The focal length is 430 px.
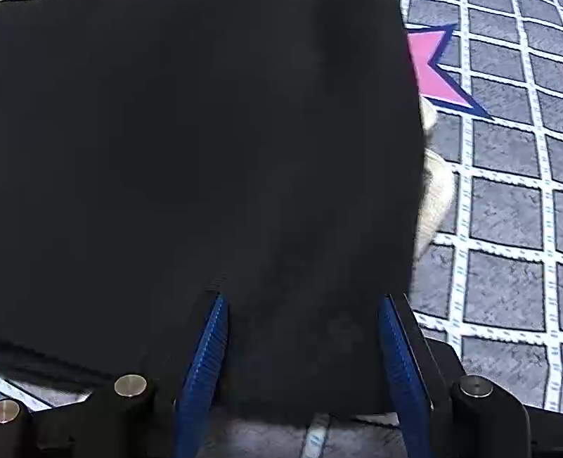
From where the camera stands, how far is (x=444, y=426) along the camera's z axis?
0.234 ft

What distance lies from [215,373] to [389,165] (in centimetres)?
8.7

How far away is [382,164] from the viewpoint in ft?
0.466

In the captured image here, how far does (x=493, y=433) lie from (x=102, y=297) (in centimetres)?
12.1

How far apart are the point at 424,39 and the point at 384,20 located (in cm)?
9.9

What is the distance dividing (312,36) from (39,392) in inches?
7.12

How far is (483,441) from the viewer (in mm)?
63

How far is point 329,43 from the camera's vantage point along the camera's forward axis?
0.160 m

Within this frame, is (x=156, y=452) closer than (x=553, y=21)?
Yes

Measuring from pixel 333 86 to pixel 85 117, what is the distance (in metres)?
0.104

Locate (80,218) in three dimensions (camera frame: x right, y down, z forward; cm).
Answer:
(-7.4, -0.3, 14.8)

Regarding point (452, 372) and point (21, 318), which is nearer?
point (452, 372)

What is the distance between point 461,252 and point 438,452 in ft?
0.378

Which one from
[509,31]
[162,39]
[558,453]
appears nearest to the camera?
[558,453]

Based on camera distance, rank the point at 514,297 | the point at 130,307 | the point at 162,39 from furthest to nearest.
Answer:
the point at 162,39 → the point at 514,297 → the point at 130,307

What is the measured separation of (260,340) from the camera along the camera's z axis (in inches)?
5.02

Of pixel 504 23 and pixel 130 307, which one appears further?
pixel 504 23

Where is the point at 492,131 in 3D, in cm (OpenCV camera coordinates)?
(10.8, -4.9, 20.1)

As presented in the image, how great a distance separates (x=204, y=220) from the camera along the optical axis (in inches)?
5.61

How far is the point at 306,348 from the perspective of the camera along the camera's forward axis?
12.8 centimetres

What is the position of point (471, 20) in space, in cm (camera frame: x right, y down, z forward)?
(12.9, -14.0, 25.1)

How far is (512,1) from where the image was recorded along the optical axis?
26.2 centimetres

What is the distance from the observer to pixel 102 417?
0.229 ft
